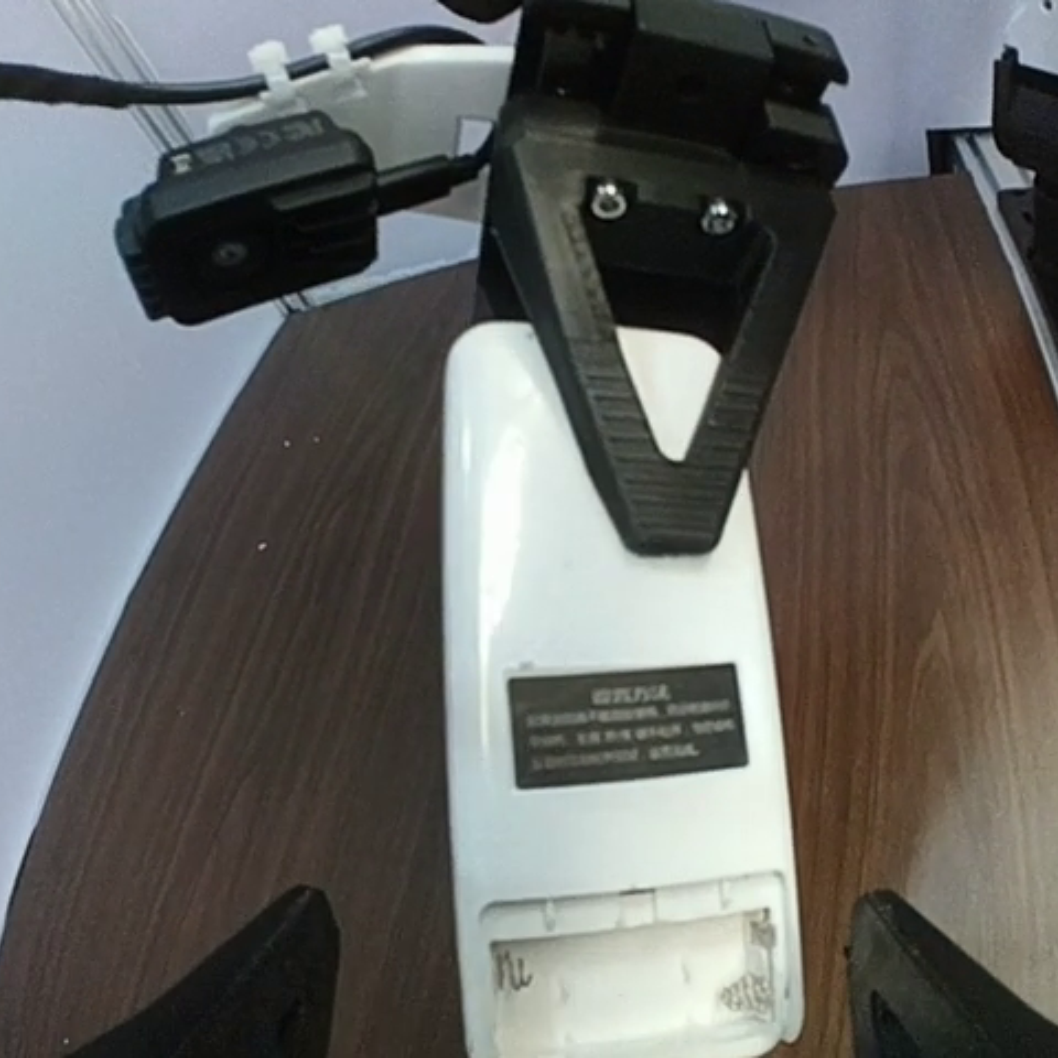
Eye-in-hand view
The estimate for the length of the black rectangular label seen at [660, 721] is 4 cm.
